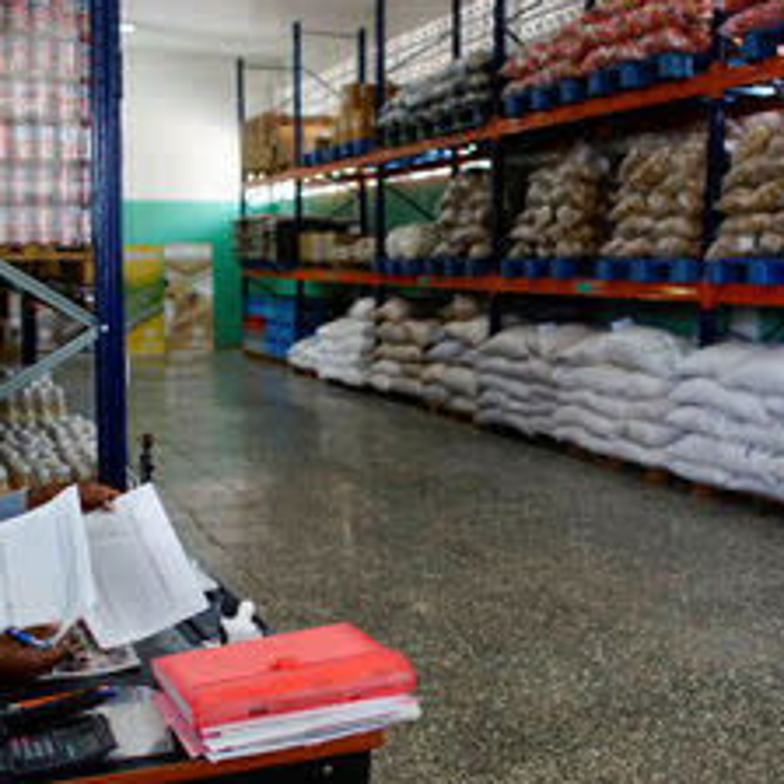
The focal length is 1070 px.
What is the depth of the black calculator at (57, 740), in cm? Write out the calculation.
Edges: (0, 764), (114, 733)
True size ≈ 17.4 cm
Size in the image = √((114 - 0)² + (764 - 733)²) = 118 px
Distance = focal length × true size / size in the image = 1070 × 17.4 / 118 = 157.8 cm
